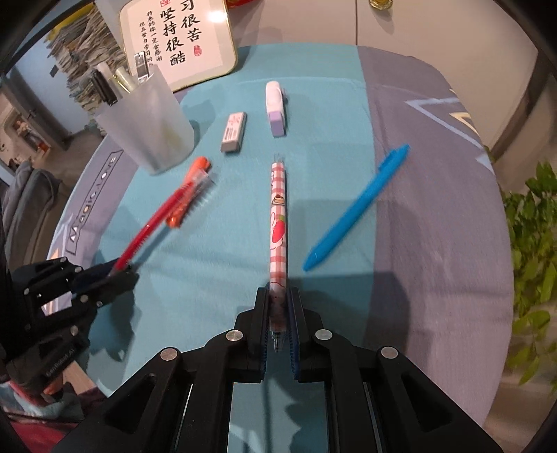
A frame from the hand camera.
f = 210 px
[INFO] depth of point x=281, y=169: 6.3 inches.
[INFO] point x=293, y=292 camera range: 4.5 inches.
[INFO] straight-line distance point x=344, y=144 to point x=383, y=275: 4.5 inches.
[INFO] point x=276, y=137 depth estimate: 7.2 inches.
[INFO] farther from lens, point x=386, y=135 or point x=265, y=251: Point x=386, y=135.
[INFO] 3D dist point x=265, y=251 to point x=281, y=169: 2.5 inches.
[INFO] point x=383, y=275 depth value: 4.9 inches.
